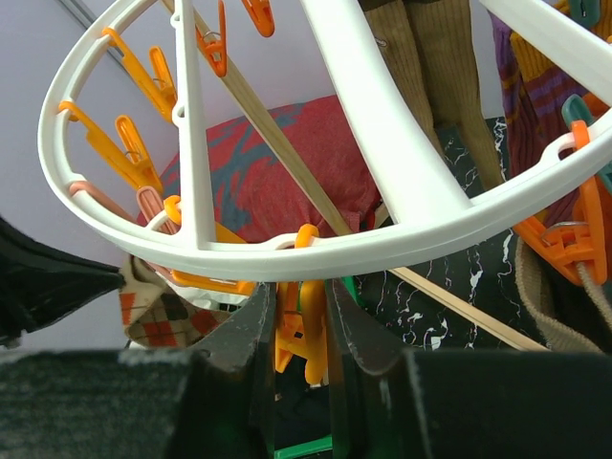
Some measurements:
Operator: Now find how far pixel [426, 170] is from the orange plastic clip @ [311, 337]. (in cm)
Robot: About 6.7 centimetres
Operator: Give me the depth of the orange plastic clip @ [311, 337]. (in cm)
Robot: About 13.0 centimetres
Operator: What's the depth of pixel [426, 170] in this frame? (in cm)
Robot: About 11.6 centimetres
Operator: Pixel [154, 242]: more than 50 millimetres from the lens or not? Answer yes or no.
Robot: Yes
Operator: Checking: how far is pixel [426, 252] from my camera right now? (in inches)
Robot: About 4.3 inches
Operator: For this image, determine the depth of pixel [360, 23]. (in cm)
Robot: About 15.5 centimetres
